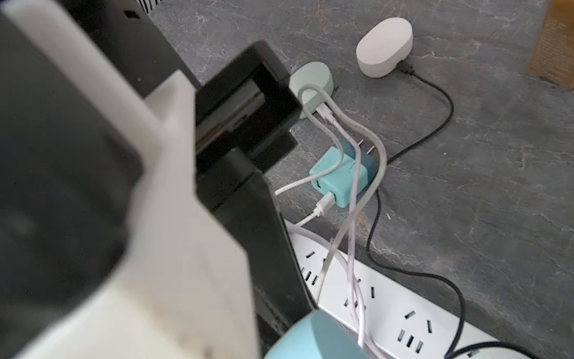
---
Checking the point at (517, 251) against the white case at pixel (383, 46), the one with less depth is the point at (517, 251).
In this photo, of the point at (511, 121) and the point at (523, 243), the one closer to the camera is the point at (523, 243).
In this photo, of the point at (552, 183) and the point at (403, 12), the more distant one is the point at (403, 12).
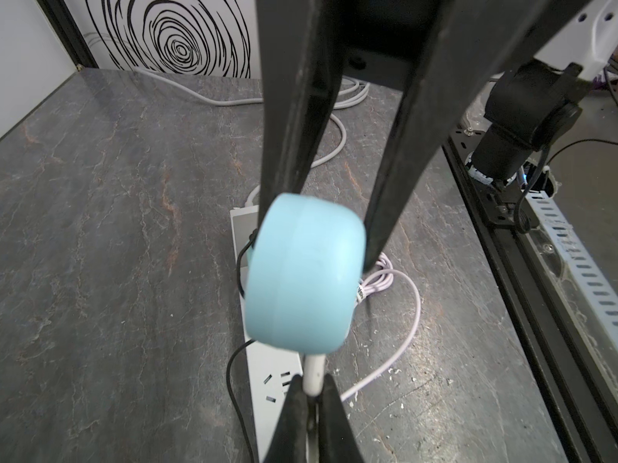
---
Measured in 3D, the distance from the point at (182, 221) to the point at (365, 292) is 0.24 metres.
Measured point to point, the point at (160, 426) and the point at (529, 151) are 0.50 metres apart.
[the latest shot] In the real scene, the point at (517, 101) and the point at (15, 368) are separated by 0.58 metres, point to point.
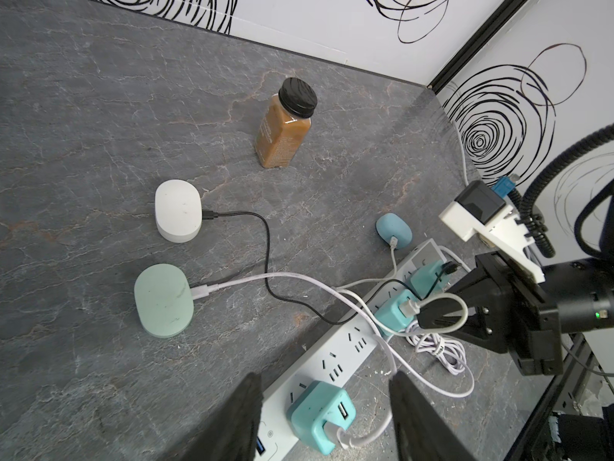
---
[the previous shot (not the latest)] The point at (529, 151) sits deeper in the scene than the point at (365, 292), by 0.06 metres.
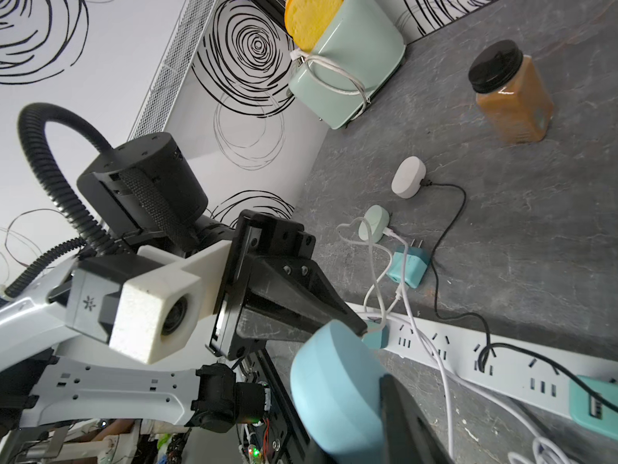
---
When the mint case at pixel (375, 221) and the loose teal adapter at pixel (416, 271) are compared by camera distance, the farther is the mint case.
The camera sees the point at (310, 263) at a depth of 0.18 metres.
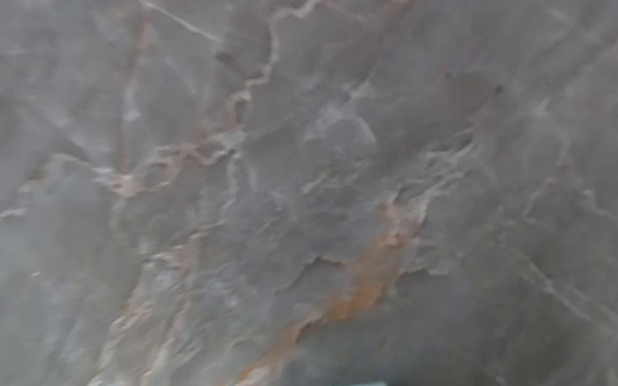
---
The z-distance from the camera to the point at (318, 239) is 0.11 metres.
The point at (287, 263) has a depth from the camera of 0.11 metres.
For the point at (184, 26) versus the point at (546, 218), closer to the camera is the point at (546, 218).
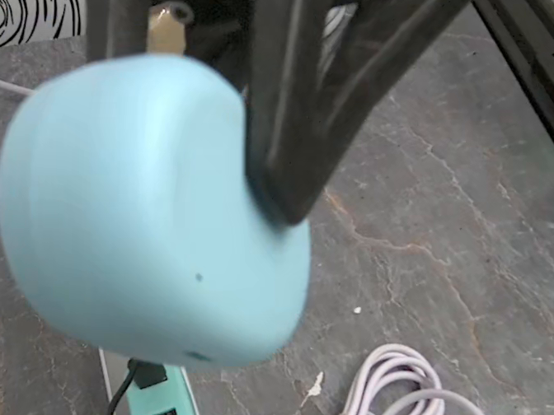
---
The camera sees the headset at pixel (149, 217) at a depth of 0.06 metres.
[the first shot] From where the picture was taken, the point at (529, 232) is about 0.31 metres away.
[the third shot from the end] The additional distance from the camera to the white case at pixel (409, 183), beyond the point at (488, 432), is 0.20 metres.
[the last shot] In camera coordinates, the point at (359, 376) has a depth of 0.30 metres.
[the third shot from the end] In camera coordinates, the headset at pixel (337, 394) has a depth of 0.07 metres.
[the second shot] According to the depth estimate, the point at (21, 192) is 0.35 metres from the camera.
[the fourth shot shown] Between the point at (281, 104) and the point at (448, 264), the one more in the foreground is the point at (448, 264).
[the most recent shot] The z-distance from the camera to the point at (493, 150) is 0.44 metres.
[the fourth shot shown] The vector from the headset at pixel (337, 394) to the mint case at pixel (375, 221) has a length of 0.37 metres.
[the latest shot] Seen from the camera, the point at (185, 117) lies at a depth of 0.07 metres.
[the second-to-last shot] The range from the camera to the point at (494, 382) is 0.10 metres.
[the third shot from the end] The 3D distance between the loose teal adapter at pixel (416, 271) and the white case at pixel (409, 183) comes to 0.15 metres.
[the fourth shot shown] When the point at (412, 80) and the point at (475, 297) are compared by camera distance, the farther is the point at (412, 80).
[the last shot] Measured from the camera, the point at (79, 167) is 0.06 metres away.
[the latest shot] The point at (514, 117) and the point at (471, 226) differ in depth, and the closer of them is the point at (471, 226).
